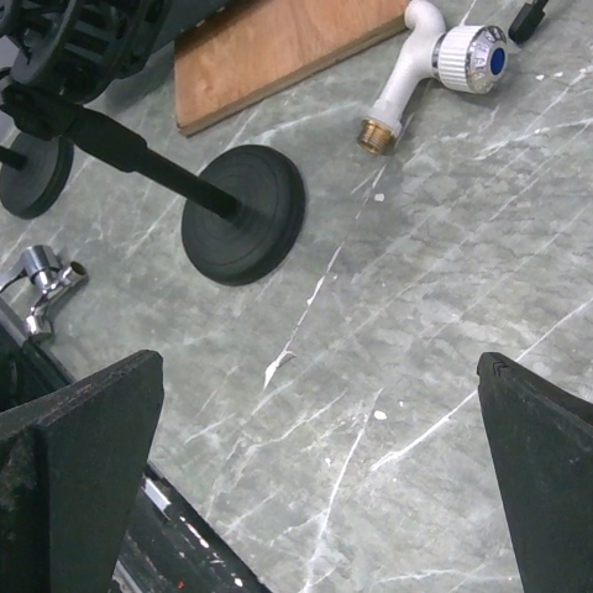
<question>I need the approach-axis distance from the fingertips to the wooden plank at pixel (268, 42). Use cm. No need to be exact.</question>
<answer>35 cm.</answer>
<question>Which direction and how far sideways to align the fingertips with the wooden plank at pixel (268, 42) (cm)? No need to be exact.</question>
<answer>Left: 5 cm.</answer>
